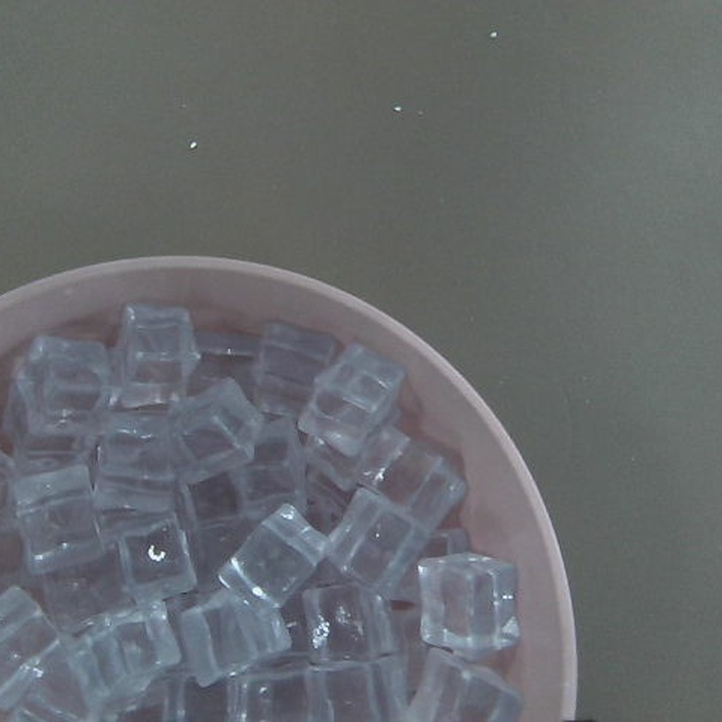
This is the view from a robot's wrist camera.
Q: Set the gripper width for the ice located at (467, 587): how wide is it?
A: around 2.6 cm
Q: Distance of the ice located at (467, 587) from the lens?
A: around 19.7 cm
